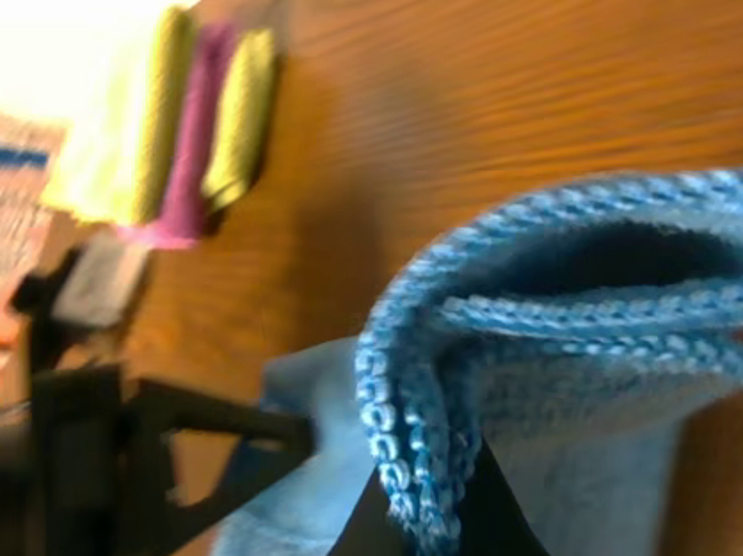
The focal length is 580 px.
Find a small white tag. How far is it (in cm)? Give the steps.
Location: (100, 286)
Endpoints: (81, 323), (122, 242)
Size in pixels = √((122 - 81)² + (323 - 242)²) = 91 px
Actual size ≈ 3.8 cm
Distance from the camera = focal length × actual size / size in pixels = 580 × 3.8 / 91 = 24.2 cm
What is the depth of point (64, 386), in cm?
18.8
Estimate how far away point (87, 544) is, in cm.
17.4
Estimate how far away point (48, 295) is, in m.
0.222
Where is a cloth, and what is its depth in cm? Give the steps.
Location: (116, 158)
Endpoints: (93, 221), (177, 7)
Size in pixels = √((177 - 93)² + (221 - 7)²) = 230 px
Actual size ≈ 15.9 cm
Distance from the camera = focal length × actual size / size in pixels = 580 × 15.9 / 230 = 40.1 cm
